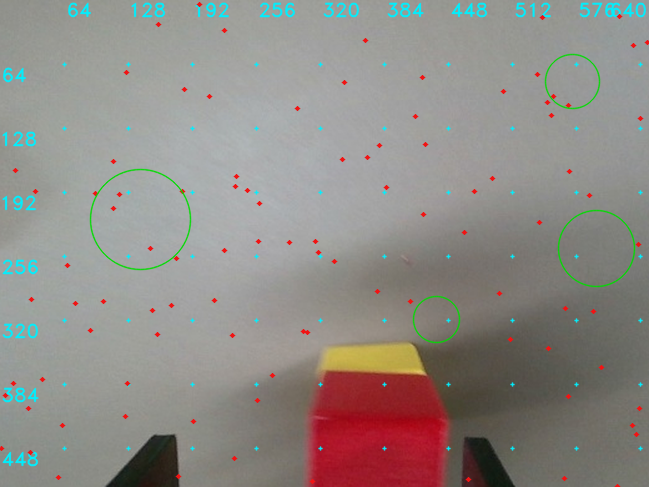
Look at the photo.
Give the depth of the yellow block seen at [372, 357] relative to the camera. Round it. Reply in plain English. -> The range from the camera to the yellow block seen at [372, 357] is 24 centimeters.
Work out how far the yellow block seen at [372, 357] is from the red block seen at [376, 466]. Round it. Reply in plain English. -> A string stretched from the yellow block seen at [372, 357] to the red block seen at [376, 466] would measure 8 centimeters.
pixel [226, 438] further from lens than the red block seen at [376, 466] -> yes
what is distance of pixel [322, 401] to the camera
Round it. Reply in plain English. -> The z-distance from the camera to pixel [322, 401] is 18 centimeters.
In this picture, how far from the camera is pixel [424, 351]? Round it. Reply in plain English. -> Seen from the camera, pixel [424, 351] lies at a depth of 27 centimeters.
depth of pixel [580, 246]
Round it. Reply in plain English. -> Pixel [580, 246] is at a depth of 26 centimeters.
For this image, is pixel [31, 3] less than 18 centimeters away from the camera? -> no
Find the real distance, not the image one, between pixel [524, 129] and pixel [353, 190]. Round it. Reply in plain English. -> The distance separating pixel [524, 129] and pixel [353, 190] is roughly 10 centimeters.
